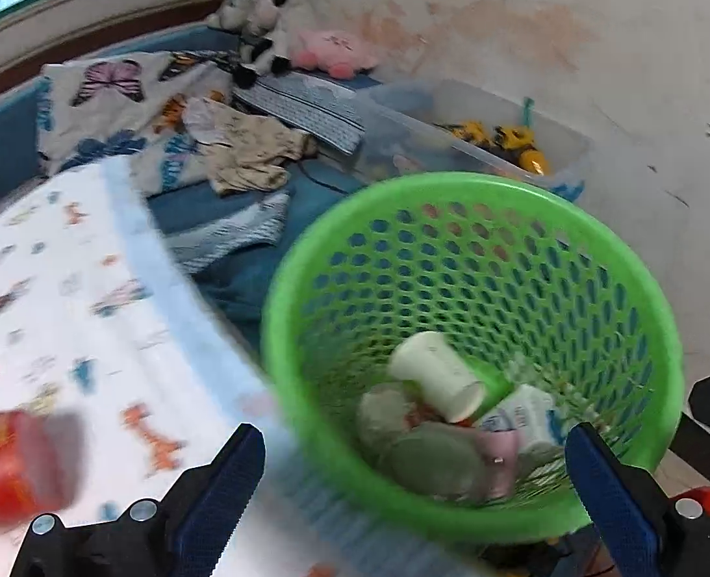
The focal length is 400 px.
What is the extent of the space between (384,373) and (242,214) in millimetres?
549

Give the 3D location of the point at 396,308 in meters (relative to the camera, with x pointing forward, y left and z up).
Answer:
(0.388, -0.040, -0.020)

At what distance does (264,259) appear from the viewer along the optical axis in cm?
74.1

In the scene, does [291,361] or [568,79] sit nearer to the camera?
[291,361]

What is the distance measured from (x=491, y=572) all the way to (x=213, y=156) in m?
0.987

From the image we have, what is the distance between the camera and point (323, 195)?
2.943 feet

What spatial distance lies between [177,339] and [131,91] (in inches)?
38.27

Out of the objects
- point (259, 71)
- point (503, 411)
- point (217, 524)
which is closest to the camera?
point (217, 524)

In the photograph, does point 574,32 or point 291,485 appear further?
point 574,32

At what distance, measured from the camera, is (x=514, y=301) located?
1.209 feet

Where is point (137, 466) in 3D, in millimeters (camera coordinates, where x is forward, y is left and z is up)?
(179, 122, -92)

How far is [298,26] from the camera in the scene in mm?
980

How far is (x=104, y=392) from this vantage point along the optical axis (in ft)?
0.686

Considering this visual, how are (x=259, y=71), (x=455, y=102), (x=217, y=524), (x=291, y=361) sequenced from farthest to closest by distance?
(x=259, y=71) > (x=455, y=102) > (x=291, y=361) > (x=217, y=524)

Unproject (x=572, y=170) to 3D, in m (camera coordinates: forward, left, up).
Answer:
(0.563, -0.346, 0.200)

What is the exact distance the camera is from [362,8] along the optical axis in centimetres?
93.9

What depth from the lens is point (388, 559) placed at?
0.154 metres

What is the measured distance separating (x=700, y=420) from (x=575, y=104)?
79.2 cm

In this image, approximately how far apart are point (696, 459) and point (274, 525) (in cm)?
121.5

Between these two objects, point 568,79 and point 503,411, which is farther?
point 568,79

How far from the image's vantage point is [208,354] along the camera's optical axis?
23.3cm

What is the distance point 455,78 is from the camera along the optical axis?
86.4cm

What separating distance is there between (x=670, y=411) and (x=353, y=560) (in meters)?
0.198
